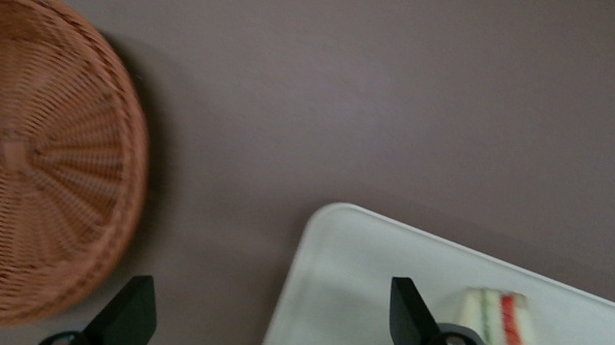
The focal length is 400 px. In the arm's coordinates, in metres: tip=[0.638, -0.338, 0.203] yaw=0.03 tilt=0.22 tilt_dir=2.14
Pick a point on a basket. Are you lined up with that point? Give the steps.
Basket: at (60, 127)
Spot straight below the gripper: (316, 217)
Error right in the picture ≈ -0.240 m
Error up in the picture ≈ 0.085 m
Picture right, in the arm's axes = (cos(yaw), sin(yaw)) = (cos(0.03), sin(0.03)) = (1.000, 0.030)
Picture up, in the arm's axes = (-sin(yaw), cos(yaw)) = (-0.030, 1.000)
Move = error right × picture right + error up × picture up = -0.240 × (1.000, 0.030) + 0.085 × (-0.030, 1.000) = (-0.243, 0.078) m
New position = tip + move = (0.638, -0.338) + (-0.243, 0.078) = (0.395, -0.260) m
Distance to move = √((-0.243)² + 0.078²) = 0.255 m
Lined up (within 0.02 m)? 0.255 ≥ 0.02, so no
